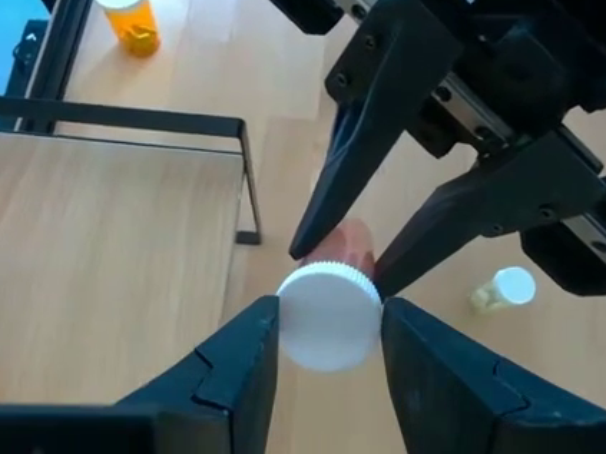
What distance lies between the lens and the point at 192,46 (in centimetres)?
47.0

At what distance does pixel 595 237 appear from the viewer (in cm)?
17.9

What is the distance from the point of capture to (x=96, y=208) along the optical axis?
0.811 feet

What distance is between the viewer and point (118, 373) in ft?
0.74

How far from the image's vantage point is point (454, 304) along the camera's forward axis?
39.0cm

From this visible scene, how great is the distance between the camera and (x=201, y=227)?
0.811ft

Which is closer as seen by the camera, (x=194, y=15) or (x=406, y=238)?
(x=406, y=238)

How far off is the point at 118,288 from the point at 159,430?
8.63 inches

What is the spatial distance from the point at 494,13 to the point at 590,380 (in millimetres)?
334

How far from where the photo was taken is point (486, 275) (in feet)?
1.31

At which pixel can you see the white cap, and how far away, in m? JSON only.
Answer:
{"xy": [328, 315], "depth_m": 0.110}

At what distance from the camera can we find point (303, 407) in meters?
0.36

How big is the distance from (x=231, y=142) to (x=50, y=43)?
0.29 m

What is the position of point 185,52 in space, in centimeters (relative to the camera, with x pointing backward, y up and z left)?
(-46.7, 17.6, 11.9)

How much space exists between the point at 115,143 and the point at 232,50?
9.88 inches

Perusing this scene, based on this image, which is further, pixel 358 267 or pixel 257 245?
pixel 257 245

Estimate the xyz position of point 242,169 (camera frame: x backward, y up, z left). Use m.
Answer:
(-0.260, 0.032, 0.034)

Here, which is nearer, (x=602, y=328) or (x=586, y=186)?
(x=586, y=186)
